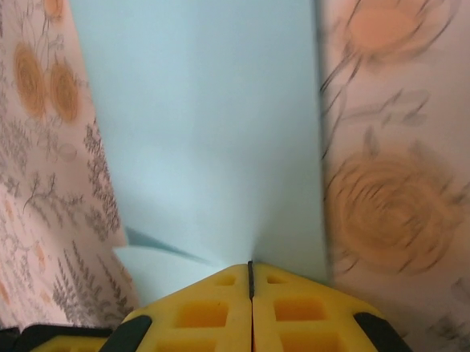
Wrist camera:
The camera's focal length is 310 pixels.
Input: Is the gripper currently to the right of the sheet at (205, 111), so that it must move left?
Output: Yes
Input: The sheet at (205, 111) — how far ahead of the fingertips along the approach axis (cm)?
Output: 2.0
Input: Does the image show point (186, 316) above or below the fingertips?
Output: Below
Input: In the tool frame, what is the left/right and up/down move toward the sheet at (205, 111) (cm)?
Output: left: 1.3, up: 4.6
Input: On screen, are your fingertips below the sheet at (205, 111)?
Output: Yes
